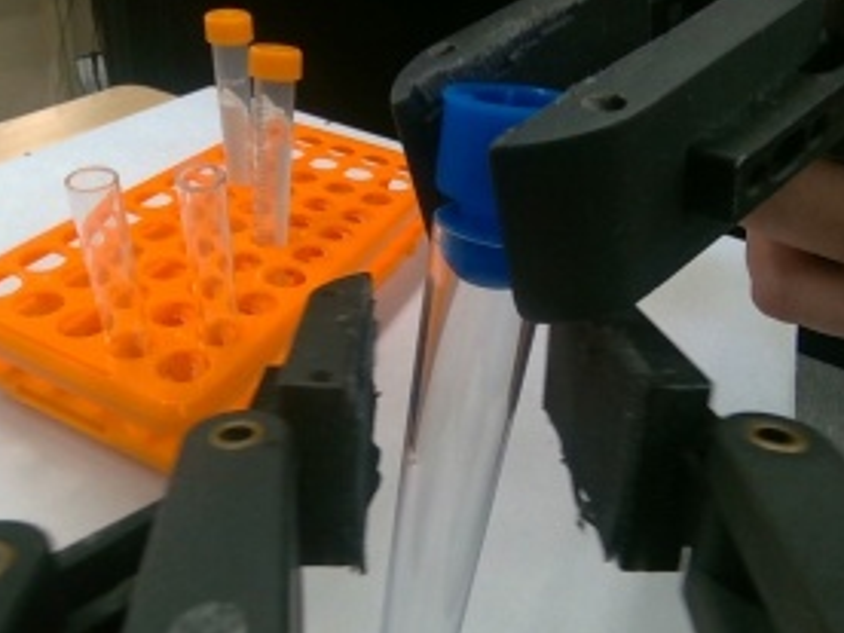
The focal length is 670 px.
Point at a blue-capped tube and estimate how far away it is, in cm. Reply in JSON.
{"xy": [472, 340], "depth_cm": 8.4}
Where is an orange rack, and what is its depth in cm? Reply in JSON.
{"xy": [13, 307], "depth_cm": 24.8}
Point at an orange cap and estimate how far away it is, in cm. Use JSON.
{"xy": [230, 32], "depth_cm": 30.0}
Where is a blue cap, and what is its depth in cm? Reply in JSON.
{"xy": [487, 108], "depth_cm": 8.2}
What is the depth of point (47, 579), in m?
0.060
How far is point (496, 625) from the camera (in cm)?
22.0
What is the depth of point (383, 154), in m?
0.398
